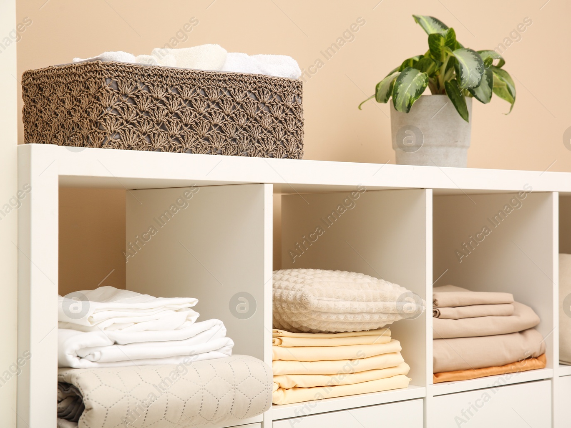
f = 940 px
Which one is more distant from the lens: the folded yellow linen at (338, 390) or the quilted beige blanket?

folded yellow linen

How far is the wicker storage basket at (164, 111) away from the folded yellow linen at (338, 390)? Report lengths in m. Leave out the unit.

0.6

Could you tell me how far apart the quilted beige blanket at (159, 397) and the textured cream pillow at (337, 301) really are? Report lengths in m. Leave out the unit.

0.4

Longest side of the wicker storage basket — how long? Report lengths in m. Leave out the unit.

0.5

